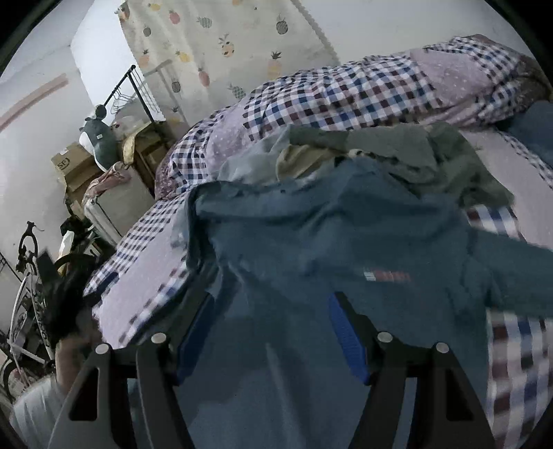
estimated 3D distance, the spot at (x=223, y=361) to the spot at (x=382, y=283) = 21 centimetres.
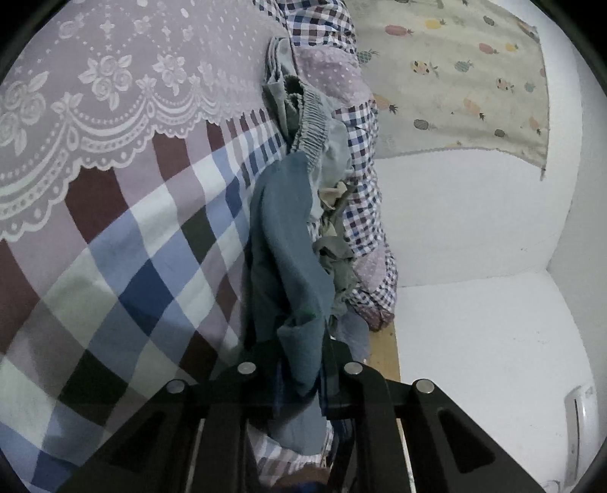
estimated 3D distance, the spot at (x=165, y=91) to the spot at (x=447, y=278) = 206 centimetres.
